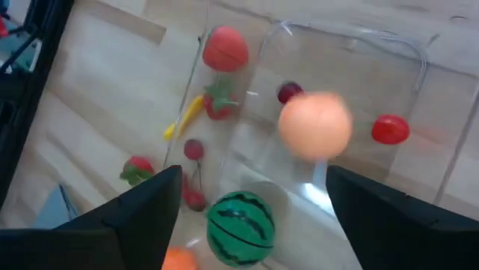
Q: How far does the dark-green striped toy watermelon lie from the point of view of this shot? A rough figure will do. Reply in plain English.
A: Estimated at 190 millimeters.
Q: How far does the pale orange-pink ball-shaped toy fruit lie from the point of view of this shot? A rough figure will do. Reply in plain English.
A: Estimated at 180 millimeters.
Q: How far does the dark-red berry lie from the point of view of this shot? A rough figure will do. Reply in plain English.
A: Estimated at 213 millimeters.
Q: Would a ruler show the pale orange-pink ball-shaped toy fruit as wider than 81 millimeters? Reply YES or NO.
A: NO
Q: I'd like to know the distance between the dark-red berry at x=290, y=92 and the dark-green striped toy watermelon at x=239, y=218. A rough figure will do. Reply in plain English.
A: About 114 millimeters apart.
